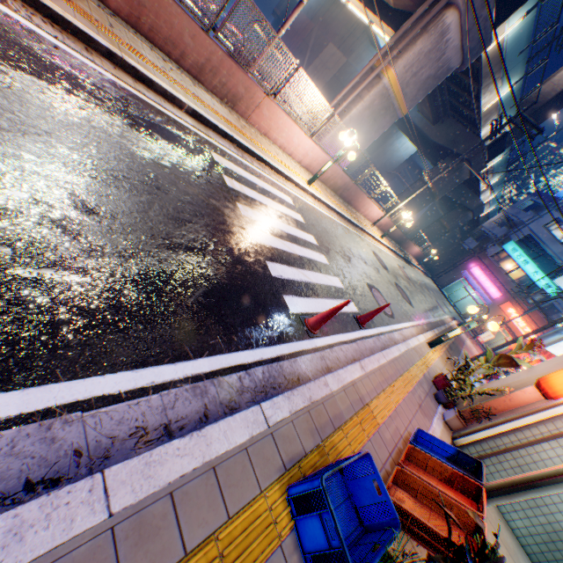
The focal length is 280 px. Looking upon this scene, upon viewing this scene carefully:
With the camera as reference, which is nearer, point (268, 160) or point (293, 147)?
point (268, 160)

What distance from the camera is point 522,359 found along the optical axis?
1605 cm

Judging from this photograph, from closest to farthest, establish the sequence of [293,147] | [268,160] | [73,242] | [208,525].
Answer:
[208,525] → [73,242] → [268,160] → [293,147]

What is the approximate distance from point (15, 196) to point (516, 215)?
46169 mm

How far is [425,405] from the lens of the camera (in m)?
6.12

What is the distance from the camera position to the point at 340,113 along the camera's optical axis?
44.0 ft

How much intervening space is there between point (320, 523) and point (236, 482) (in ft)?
2.32

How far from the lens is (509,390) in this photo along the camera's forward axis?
5.79 meters

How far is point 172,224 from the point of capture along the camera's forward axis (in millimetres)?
3656

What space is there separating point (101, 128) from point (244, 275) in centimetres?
270

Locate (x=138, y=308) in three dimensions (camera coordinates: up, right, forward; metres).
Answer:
(-0.25, -1.31, 2.57)

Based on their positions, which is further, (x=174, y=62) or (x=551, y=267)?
(x=551, y=267)

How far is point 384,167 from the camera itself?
3500 centimetres

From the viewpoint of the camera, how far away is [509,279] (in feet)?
113

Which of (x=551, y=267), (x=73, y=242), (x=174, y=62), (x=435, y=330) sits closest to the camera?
(x=73, y=242)

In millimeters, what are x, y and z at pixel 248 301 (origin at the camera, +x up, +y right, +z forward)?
(-275, -458, 3908)

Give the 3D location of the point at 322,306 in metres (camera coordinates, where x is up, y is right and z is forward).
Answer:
(-0.51, 0.83, 5.69)

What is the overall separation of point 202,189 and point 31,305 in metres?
3.37

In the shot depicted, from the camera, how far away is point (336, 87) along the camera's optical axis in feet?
80.9

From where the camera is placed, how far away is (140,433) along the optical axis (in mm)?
1984

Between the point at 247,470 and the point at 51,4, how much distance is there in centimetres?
677

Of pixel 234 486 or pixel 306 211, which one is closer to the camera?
pixel 234 486

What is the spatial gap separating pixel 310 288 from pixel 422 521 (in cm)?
382
